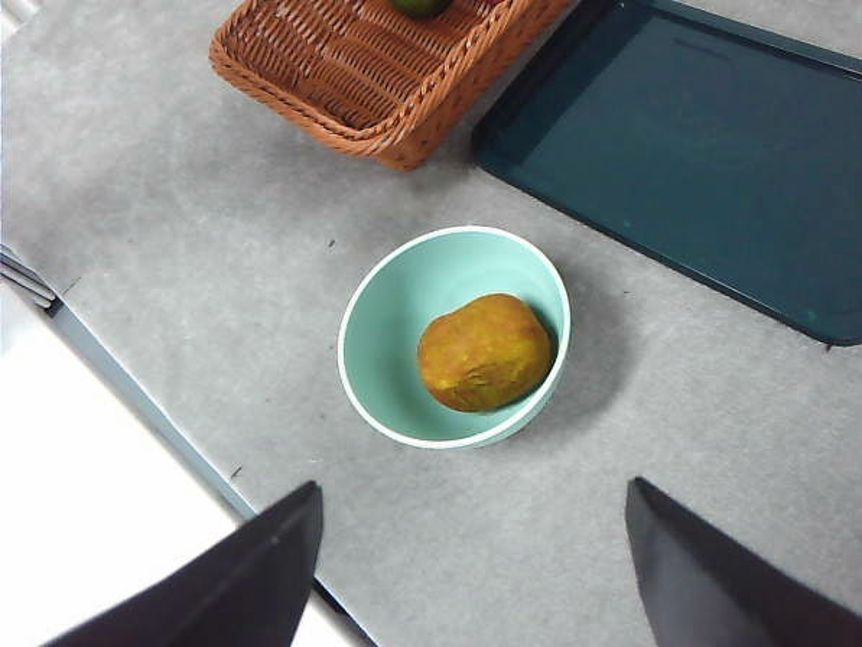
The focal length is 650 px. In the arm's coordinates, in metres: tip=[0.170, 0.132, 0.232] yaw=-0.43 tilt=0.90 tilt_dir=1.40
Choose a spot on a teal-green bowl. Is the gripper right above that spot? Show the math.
Teal-green bowl: pixel (392, 309)
Spot straight below the gripper: (610, 613)
Offset right in the image ≈ -0.103 m
Offset up in the image ≈ 0.157 m
Image right, in the arm's axes = (cos(yaw), sin(yaw)) = (cos(-0.43), sin(-0.43)) = (0.909, -0.417)
Image up, in the arm's axes = (-sin(yaw), cos(yaw)) = (0.417, 0.909)
Move = offset right × image right + offset up × image up = -0.103 × (0.909, -0.417) + 0.157 × (0.417, 0.909) = (-0.028, 0.186) m
Goal = tip + move = (0.170, 0.132) + (-0.028, 0.186) = (0.142, 0.318) m
Length of the move = √((-0.028)² + 0.186²) = 0.188 m
Lined up (within 0.02 m)? 0.188 ≥ 0.02, so no
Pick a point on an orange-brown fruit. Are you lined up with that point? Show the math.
Orange-brown fruit: pixel (487, 354)
Spot straight below the gripper: (610, 613)
Offset right in the image ≈ -0.044 m
Offset up in the image ≈ 0.115 m
Image right, in the arm's axes = (cos(yaw), sin(yaw)) = (cos(-0.43), sin(-0.43)) = (0.909, -0.417)
Image up, in the arm's axes = (-sin(yaw), cos(yaw)) = (0.417, 0.909)
Move = offset right × image right + offset up × image up = -0.044 × (0.909, -0.417) + 0.115 × (0.417, 0.909) = (0.008, 0.123) m
Goal = tip + move = (0.170, 0.132) + (0.008, 0.123) = (0.178, 0.255) m
Length of the move = √(0.008² + 0.123²) = 0.123 m
Lined up (within 0.02 m)? 0.123 ≥ 0.02, so no
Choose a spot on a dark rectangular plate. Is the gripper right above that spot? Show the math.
Dark rectangular plate: pixel (708, 161)
Spot straight below the gripper: (610, 613)
Offset right in the image ≈ 0.080 m
Offset up in the image ≈ 0.240 m
Image right, in the arm's axes = (cos(yaw), sin(yaw)) = (cos(-0.43), sin(-0.43)) = (0.909, -0.417)
Image up, in the arm's axes = (-sin(yaw), cos(yaw)) = (0.417, 0.909)
Move = offset right × image right + offset up × image up = 0.080 × (0.909, -0.417) + 0.240 × (0.417, 0.909) = (0.173, 0.185) m
Goal = tip + move = (0.170, 0.132) + (0.173, 0.185) = (0.343, 0.317) m
Length of the move = √(0.173² + 0.185²) = 0.253 m
Lined up (within 0.02 m)? 0.253 ≥ 0.02, so no
